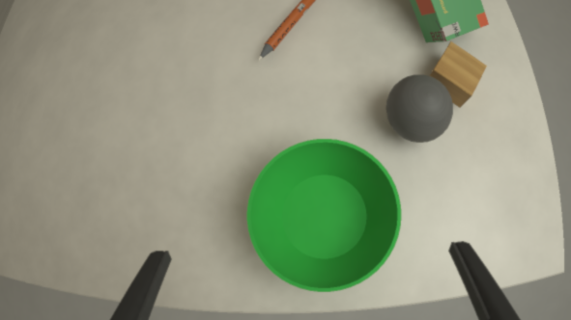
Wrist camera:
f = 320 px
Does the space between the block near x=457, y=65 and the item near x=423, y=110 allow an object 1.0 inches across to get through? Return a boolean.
False
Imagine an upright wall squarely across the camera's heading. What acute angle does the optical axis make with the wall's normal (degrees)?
75°.
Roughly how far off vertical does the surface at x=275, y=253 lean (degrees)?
25°.
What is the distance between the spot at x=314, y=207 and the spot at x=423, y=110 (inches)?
4.6 inches.
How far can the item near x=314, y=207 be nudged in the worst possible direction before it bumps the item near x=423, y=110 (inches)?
1.4 inches.
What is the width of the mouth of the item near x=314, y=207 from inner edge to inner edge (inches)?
4.1 inches.
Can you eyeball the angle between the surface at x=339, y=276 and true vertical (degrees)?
24°.
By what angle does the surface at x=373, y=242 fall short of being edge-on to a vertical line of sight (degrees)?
28°.
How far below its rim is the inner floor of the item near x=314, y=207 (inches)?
1.5 inches.
